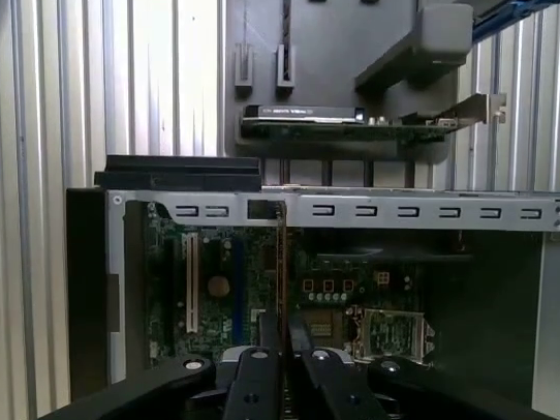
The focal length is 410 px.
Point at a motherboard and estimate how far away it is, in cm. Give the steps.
Location: (213, 277)
Endpoints: (147, 285), (421, 280)
Size in the image = sqrt((421 - 147)^2 + (285 - 280)^2) = 274 px
Real size ≈ 25.1 cm
Depth = focal length * real size / size in the image = 410 * 25.1 / 274 = 37.6 cm
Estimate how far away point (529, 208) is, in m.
0.212
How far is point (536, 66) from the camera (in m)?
0.378
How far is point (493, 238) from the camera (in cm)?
27.4
